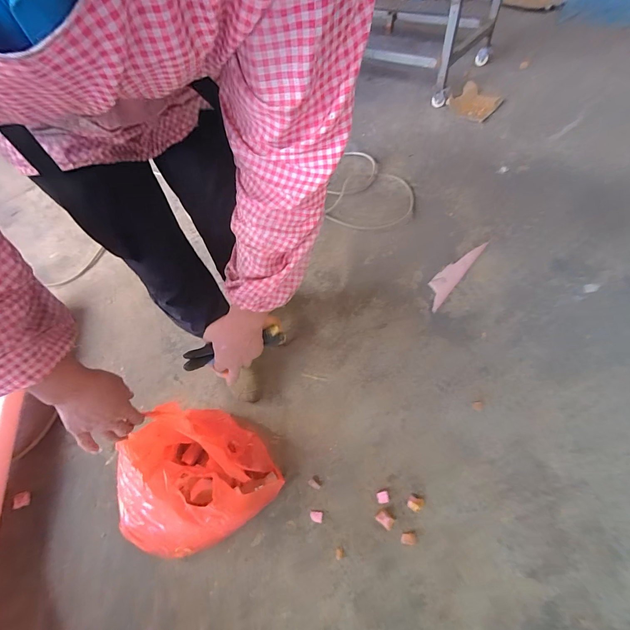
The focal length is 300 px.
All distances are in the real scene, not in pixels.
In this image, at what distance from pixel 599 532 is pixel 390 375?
541 mm

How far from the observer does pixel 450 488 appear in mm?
703

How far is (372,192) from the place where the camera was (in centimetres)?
132.0

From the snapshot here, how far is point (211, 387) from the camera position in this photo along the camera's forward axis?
0.901 m

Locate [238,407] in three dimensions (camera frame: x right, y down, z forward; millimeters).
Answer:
(-214, 260, 844)

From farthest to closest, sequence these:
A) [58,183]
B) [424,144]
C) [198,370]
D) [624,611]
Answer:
[424,144] → [198,370] → [624,611] → [58,183]

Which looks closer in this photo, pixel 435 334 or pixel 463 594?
pixel 463 594

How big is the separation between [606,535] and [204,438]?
887 mm

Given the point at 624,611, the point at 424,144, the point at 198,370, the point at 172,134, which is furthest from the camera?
the point at 424,144

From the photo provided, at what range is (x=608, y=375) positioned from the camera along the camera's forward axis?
0.773 m

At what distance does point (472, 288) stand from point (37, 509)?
1.381 m

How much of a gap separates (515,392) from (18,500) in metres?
1.306

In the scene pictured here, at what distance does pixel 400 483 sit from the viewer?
2.367ft

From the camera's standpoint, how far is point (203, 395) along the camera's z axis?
889 mm

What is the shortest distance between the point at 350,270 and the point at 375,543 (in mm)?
797

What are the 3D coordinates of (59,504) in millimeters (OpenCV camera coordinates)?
(-642, 476, 756)

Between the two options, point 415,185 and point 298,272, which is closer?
point 298,272

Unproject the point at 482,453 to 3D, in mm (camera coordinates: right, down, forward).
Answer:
(410, 339, 736)

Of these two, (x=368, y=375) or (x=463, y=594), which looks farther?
(x=368, y=375)

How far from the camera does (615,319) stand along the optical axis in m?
1.067

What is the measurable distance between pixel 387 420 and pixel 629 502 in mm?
549

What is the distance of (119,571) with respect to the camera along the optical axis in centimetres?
66.7

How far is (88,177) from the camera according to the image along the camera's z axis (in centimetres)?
42.8
